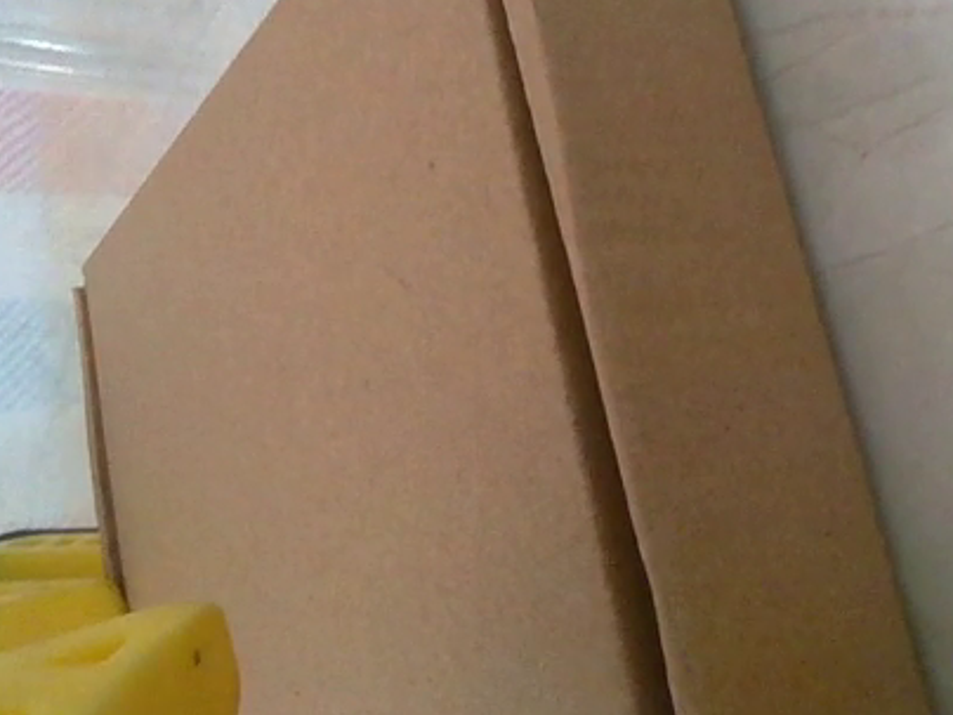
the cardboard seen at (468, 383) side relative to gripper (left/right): Left.
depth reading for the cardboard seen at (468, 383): 4 inches.
